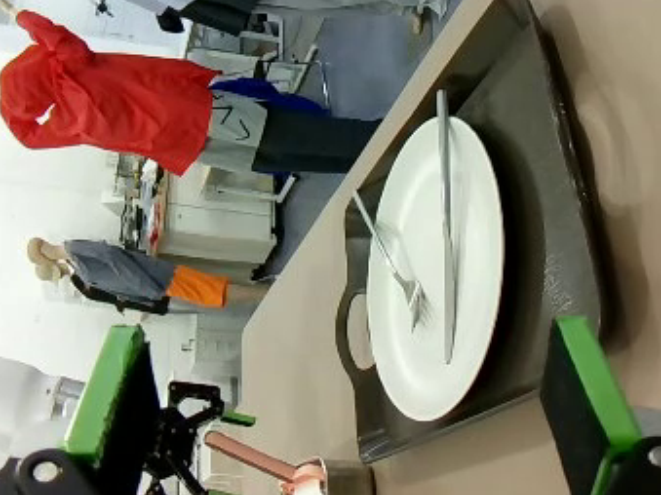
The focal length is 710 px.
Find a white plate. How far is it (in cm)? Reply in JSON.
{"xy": [424, 384], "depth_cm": 57.3}
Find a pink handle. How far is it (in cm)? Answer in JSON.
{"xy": [275, 466], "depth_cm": 73.5}
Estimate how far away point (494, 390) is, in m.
0.49
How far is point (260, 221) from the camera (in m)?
4.78
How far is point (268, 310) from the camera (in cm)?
119.0
